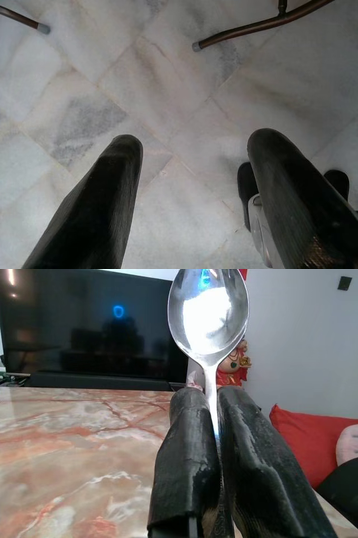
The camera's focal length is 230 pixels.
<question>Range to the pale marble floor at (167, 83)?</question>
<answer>approx. 646 millimetres</answer>
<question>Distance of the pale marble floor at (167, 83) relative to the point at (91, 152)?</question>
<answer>approx. 297 millimetres</answer>
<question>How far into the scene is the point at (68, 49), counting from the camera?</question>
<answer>approx. 668 millimetres</answer>
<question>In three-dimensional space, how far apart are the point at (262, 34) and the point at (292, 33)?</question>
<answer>approx. 80 millimetres</answer>
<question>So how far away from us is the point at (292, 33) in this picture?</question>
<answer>approx. 620 millimetres</answer>
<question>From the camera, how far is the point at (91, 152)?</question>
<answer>approx. 659 millimetres</answer>
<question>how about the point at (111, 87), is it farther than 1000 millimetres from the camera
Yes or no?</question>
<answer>no</answer>
